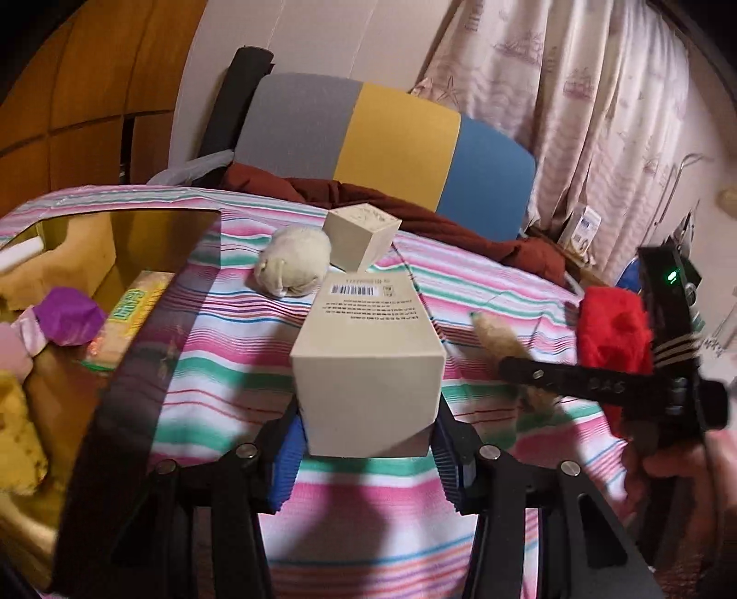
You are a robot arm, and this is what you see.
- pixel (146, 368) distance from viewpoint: 9.7 centimetres
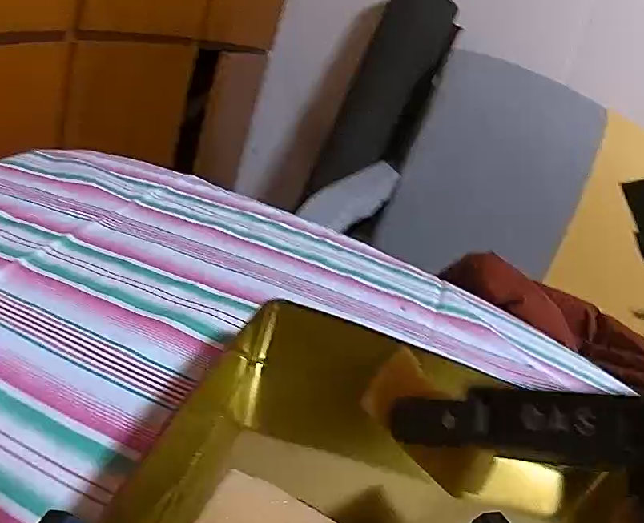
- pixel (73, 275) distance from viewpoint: 34.2 centimetres
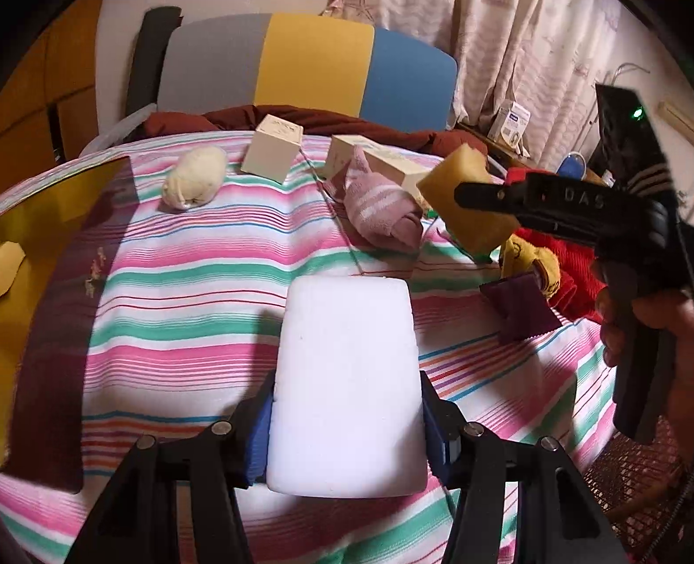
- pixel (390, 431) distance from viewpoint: 8.7 centimetres
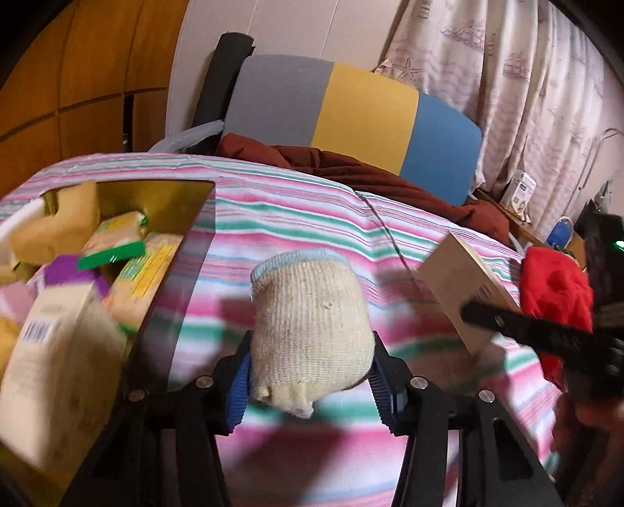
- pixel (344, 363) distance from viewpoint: 8.7 centimetres
